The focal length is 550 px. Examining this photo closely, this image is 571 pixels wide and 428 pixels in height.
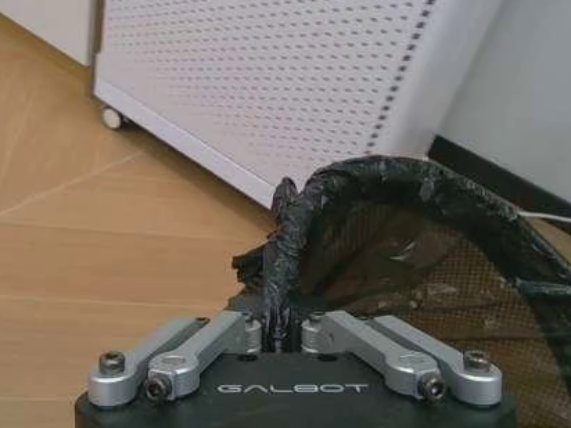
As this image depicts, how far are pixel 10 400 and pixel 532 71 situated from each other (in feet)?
3.362

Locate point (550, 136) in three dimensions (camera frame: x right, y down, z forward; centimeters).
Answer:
(51.9, -15.4, 109.3)

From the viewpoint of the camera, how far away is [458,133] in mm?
1192

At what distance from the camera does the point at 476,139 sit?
117.7cm

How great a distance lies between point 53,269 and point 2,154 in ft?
0.909

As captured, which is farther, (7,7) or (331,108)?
(7,7)

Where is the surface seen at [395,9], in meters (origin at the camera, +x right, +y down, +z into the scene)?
(0.126, -0.236, 0.621)

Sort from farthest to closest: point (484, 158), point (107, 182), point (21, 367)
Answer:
point (484, 158), point (107, 182), point (21, 367)

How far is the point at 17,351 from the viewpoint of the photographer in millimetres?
623

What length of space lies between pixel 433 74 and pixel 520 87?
0.505 m

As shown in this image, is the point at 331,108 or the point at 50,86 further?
the point at 50,86

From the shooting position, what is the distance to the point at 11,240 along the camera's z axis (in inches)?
29.23

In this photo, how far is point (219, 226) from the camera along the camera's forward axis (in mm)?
886

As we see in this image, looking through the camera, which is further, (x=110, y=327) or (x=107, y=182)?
(x=107, y=182)

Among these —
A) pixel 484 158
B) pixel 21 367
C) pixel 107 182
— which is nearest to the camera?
pixel 21 367

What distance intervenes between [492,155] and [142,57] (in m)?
0.748

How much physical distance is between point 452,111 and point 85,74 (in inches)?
30.61

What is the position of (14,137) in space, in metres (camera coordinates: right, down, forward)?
(-0.473, -0.133, 0.913)

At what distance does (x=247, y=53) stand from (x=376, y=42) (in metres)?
0.195

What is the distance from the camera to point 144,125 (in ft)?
3.071

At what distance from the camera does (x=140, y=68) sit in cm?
88.9

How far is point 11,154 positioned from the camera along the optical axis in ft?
2.884

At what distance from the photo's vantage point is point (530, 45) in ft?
3.417
